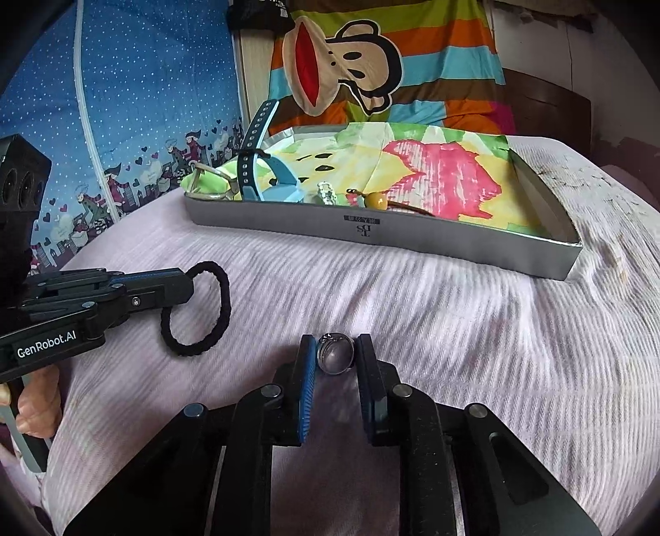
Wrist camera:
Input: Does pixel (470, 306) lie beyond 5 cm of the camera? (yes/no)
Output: Yes
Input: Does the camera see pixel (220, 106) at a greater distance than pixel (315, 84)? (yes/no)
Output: No
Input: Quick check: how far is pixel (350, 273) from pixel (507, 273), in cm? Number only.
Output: 10.4
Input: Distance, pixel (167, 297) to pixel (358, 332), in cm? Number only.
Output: 10.6
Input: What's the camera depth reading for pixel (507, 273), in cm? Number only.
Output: 13.6
